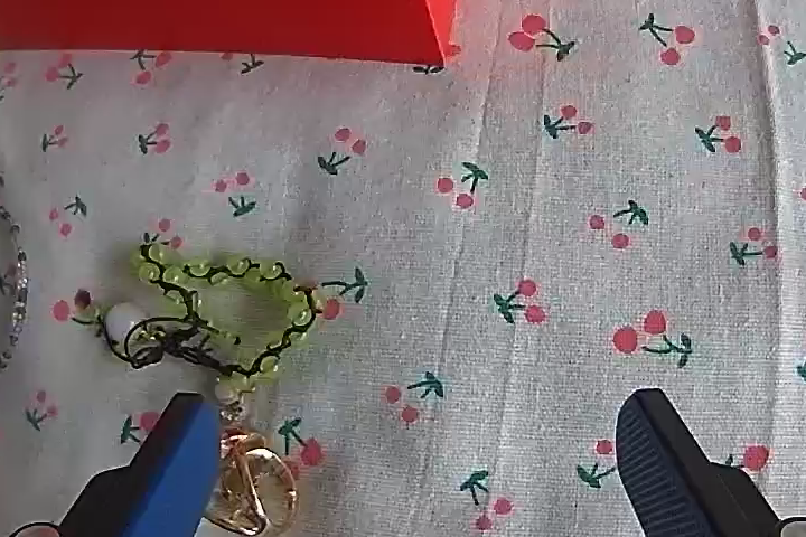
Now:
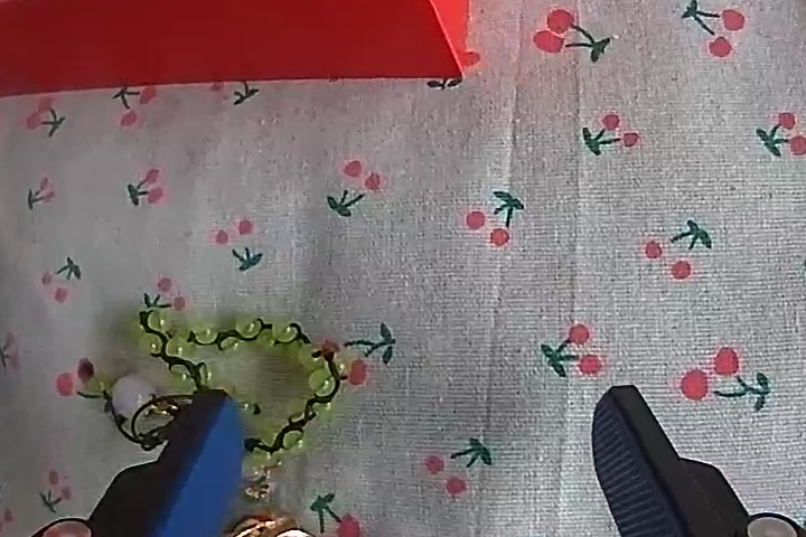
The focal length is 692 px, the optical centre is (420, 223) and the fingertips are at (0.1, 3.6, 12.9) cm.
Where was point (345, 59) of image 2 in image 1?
[345, 41]
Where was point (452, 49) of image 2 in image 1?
[438, 41]
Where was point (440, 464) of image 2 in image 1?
[397, 394]
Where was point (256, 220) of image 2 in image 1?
[253, 174]
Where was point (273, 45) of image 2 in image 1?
[284, 23]
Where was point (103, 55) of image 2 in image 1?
[131, 17]
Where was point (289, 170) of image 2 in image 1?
[285, 132]
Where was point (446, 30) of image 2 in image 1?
[434, 24]
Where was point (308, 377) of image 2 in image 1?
[287, 309]
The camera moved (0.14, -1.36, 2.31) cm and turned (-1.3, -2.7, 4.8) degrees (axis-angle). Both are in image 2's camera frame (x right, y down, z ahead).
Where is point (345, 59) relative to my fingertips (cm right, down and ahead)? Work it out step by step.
Match in image 1: (345, 41)
Lens distortion: too large to triangulate
Depth by eye ~ 15.7 cm
Right of the camera = (x - centre x) * depth / focal length = (345 - 420) * 15.7 / 692 = -1.7 cm
Down from the camera = (y - centre y) * depth / focal length = (59 - 223) * 15.7 / 692 = -3.7 cm
From the fingertips = (right, down, depth) - fingertips = (-1.7, -3.7, 15.7) - (0.1, 3.6, 12.9) = (-1.8, -7.3, 2.8) cm
If I closed now, would that point be between the fingertips? no
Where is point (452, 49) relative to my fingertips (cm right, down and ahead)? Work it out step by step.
Match in image 1: (438, 41)
Lens distortion: too large to triangulate
Depth by eye ~ 14.9 cm
Right of the camera = (x - centre x) * depth / focal length = (452 - 420) * 14.9 / 692 = 0.7 cm
Down from the camera = (y - centre y) * depth / focal length = (49 - 223) * 14.9 / 692 = -3.7 cm
From the fingertips = (right, down, depth) - fingertips = (0.7, -3.7, 14.9) - (0.1, 3.6, 12.9) = (0.6, -7.3, 2.0) cm
If I closed now, would that point be between the fingertips? no
